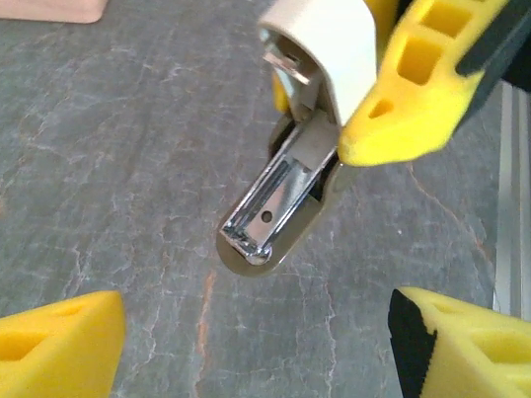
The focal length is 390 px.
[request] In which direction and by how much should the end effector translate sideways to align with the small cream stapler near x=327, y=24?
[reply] Right: 1.3 centimetres
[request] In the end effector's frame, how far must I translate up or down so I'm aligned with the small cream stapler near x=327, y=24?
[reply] Up: 6.4 centimetres
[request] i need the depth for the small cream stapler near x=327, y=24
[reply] 7.5 centimetres
